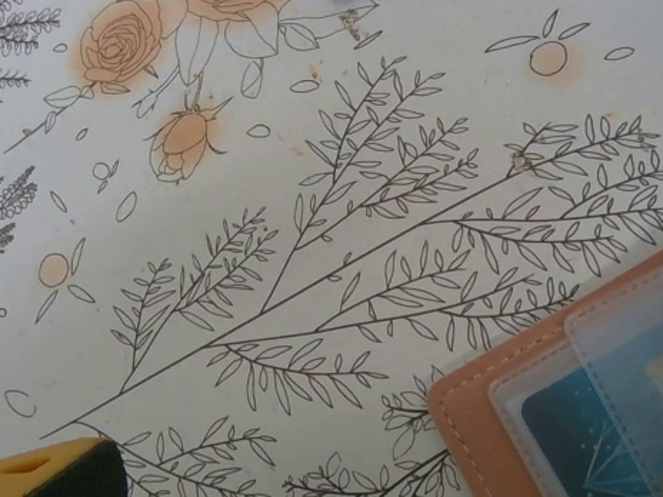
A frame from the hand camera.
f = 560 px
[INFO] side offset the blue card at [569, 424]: Right 1.3 inches.
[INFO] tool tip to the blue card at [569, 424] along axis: 0.5 inches.
